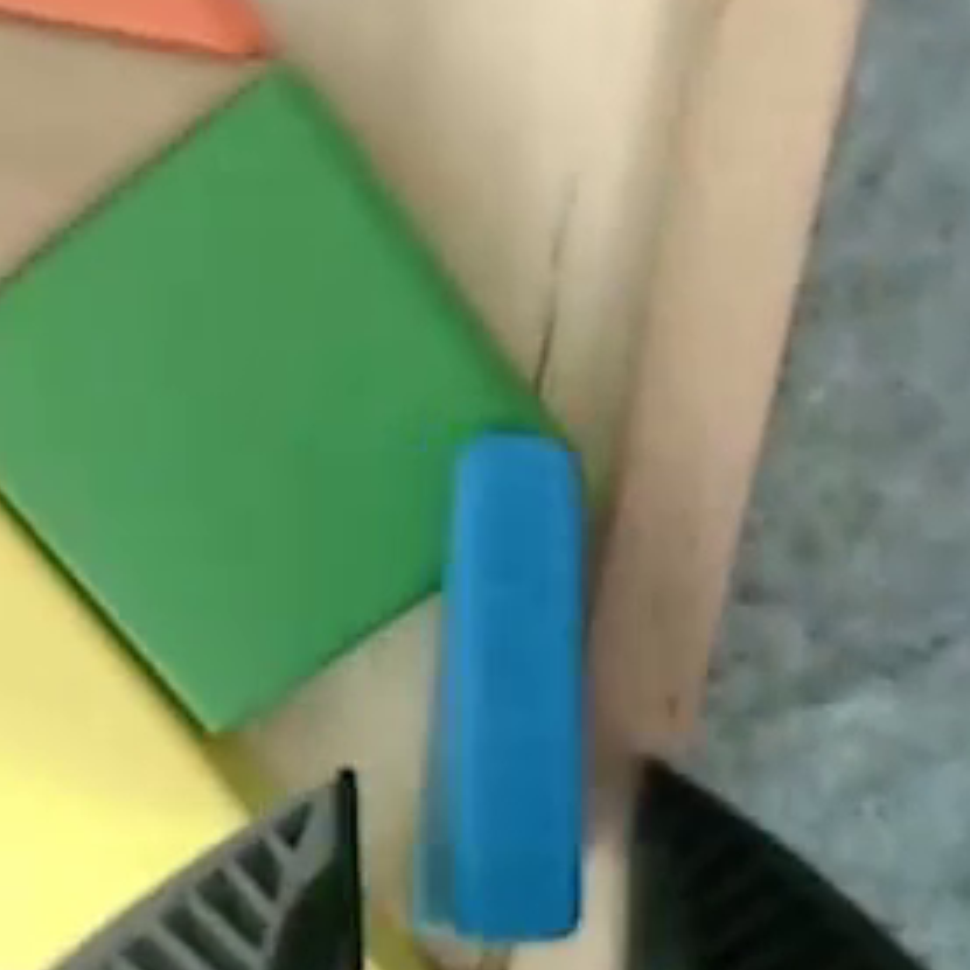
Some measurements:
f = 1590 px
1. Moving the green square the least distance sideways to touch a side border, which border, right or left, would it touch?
Left.
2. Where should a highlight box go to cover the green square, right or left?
Left.
